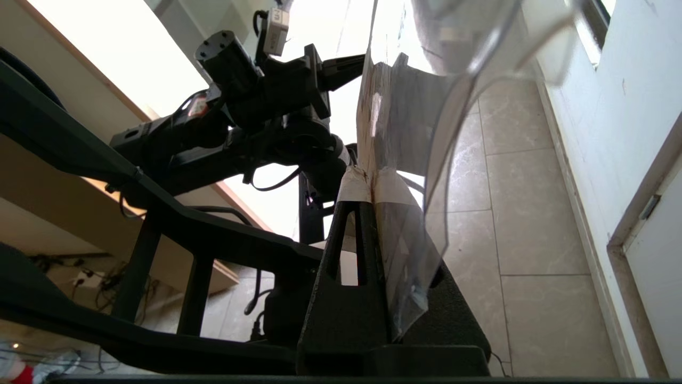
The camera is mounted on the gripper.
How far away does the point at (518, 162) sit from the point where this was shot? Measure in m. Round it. 1.53
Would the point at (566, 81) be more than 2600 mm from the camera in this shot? no
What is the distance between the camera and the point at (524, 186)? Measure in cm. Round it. 145
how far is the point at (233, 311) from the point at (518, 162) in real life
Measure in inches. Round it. 55
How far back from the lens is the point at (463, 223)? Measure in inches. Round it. 57
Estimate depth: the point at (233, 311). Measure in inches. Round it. 60
